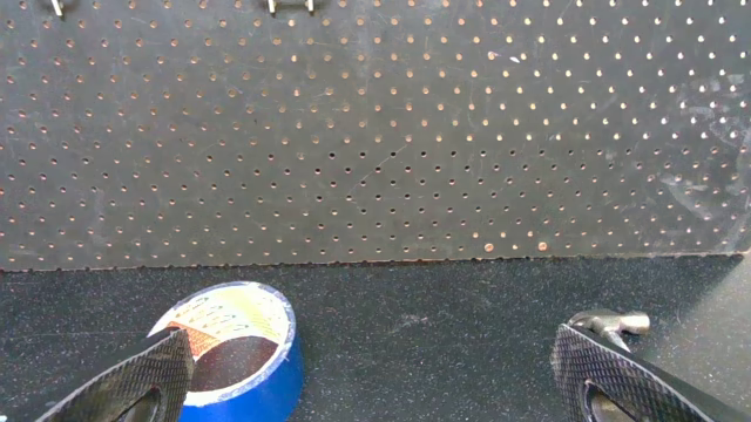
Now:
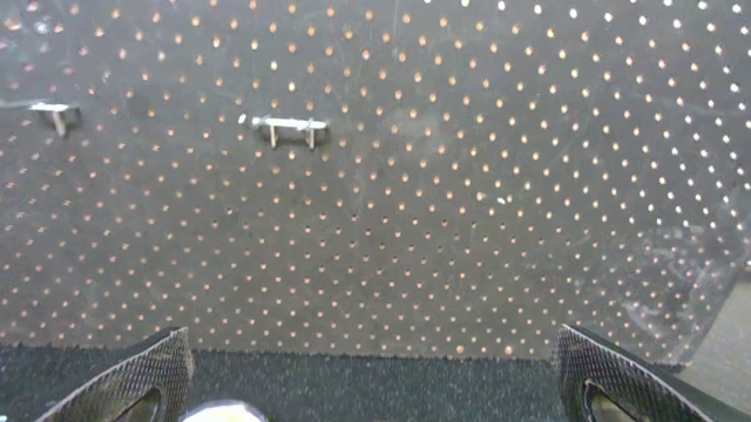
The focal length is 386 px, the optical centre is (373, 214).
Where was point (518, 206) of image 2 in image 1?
[533, 65]
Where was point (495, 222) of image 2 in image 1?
[511, 85]
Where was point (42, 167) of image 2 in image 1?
[42, 55]
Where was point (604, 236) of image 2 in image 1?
[633, 94]
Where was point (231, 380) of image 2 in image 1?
hidden
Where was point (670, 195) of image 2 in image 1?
[700, 38]
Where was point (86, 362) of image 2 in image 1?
[95, 281]
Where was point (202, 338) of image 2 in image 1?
[213, 252]
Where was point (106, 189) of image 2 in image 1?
[106, 77]
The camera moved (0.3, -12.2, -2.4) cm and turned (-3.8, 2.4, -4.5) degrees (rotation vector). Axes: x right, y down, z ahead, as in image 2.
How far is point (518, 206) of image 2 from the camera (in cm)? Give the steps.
Match in image 1: (533, 65)
Lens distortion: small
Corrected for the turn = (533, 65) rotated by (3.8, -2.4, 4.5) degrees = (531, 50)
Parallax in y = 50 - 206 = -156 px
Pixels from centre = 50 - 214 = -164 px
Depth = (focal length * move down - pixels from centre * move ahead) / parallax = (386 * (-12.2) - (-164) * (-2.4)) / (-156) = (-4709.2 - 393.6) / (-156) = -5102.8 / (-156) = 32.7 cm
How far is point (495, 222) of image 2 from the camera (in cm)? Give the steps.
Match in image 1: (511, 85)
Lens distortion: small
Corrected for the turn = (511, 85) rotated by (3.8, -2.4, 4.5) degrees = (507, 69)
Parallax in y = 69 - 222 = -153 px
Pixels from centre = 69 - 214 = -145 px
Depth = (focal length * move down - pixels from centre * move ahead) / parallax = (386 * (-12.2) - (-145) * (-2.4)) / (-153) = (-4709.2 - 348) / (-153) = -5057.2 / (-153) = 33.1 cm
